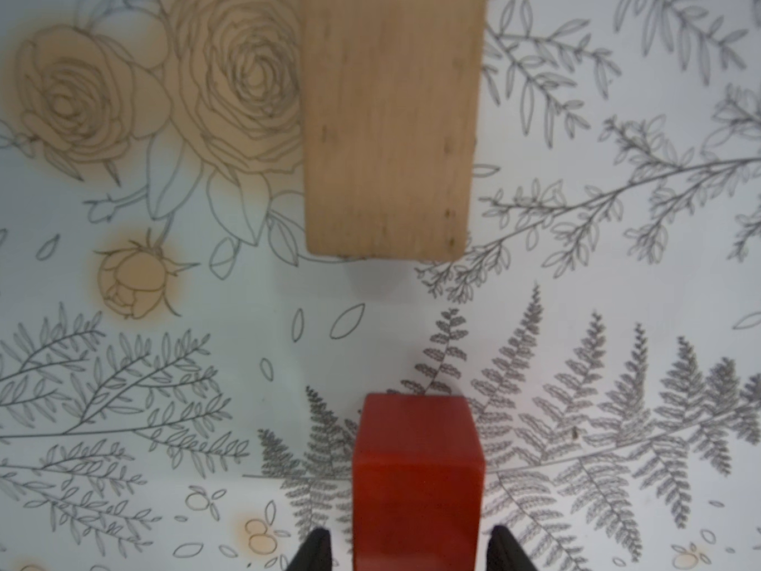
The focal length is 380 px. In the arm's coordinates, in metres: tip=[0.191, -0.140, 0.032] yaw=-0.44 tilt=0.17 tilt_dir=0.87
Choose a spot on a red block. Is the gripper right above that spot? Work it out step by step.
Red block: pixel (418, 453)
Spot straight below the gripper: (404, 544)
Gap right in the picture ≈ 0.003 m
Gap up in the picture ≈ 0.029 m
Picture right, in the arm's axes = (cos(yaw), sin(yaw)) = (cos(-0.44), sin(-0.44)) = (0.905, -0.426)
Picture up, in the arm's axes = (-sin(yaw), cos(yaw)) = (0.426, 0.905)
Move = gap right * picture right + gap up * picture up = 0.003 * (0.905, -0.426) + 0.029 * (0.426, 0.905) = (0.015, 0.025) m
Goal = tip + move = (0.191, -0.140) + (0.015, 0.025) = (0.206, -0.115) m
Distance to move = sqrt(0.015^2 + 0.025^2) = 0.029 m
Lined up (within 0.02 m)? 0.029 >= 0.02, so no
